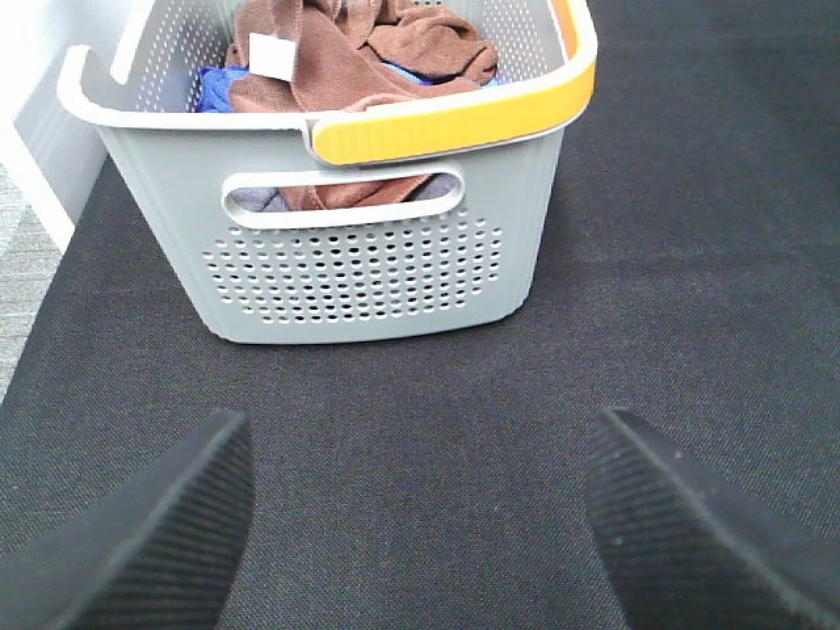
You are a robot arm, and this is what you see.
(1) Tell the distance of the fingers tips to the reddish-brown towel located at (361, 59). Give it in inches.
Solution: 17.1
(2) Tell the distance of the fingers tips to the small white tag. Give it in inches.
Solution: 15.4
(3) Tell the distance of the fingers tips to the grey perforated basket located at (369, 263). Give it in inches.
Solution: 10.1
